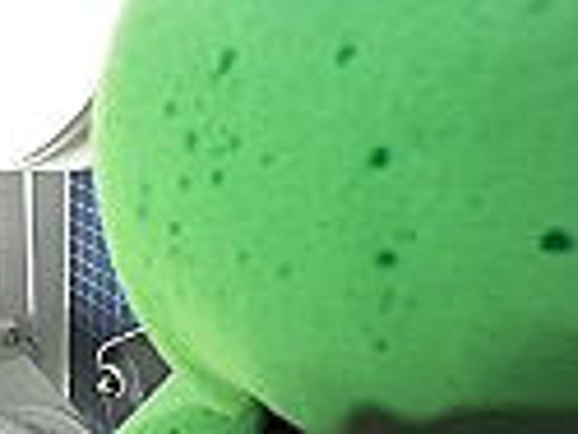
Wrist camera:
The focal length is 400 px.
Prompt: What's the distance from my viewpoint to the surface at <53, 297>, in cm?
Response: It's about 110.8 cm away.

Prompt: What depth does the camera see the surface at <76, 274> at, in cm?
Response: It's about 110.5 cm away.

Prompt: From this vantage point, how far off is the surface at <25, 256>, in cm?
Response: Looks like 99.3 cm.

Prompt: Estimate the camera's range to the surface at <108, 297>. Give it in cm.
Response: Approximately 105.3 cm.

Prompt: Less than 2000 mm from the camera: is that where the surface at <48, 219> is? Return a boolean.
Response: True

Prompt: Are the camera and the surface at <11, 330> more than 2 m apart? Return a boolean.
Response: False

